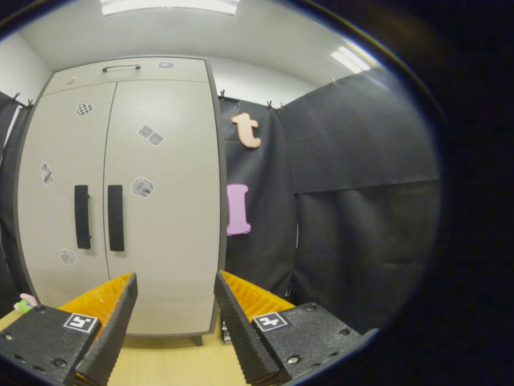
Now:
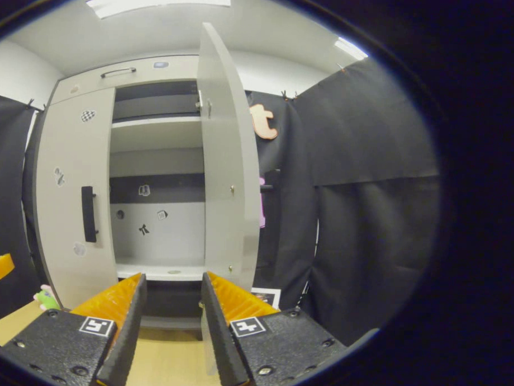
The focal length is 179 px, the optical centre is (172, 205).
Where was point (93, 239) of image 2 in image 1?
[86, 245]
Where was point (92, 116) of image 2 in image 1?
[89, 109]
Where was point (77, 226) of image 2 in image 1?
[68, 230]
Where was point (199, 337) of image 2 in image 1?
[198, 342]
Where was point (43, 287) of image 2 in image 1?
[23, 296]
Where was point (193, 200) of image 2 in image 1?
hidden
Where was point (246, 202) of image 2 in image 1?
moved
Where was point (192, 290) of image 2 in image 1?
hidden
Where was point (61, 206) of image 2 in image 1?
[48, 207]
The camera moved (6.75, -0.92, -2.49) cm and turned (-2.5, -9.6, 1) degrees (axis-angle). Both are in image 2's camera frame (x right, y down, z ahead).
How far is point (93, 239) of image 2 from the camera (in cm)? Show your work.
In image 1: (86, 245)
Lens distortion: too large to triangulate
Depth by eye ≈ 38.0 cm
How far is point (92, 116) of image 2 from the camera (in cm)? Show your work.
In image 1: (89, 109)
Lens distortion: too large to triangulate
Depth by eye ≈ 39.5 cm
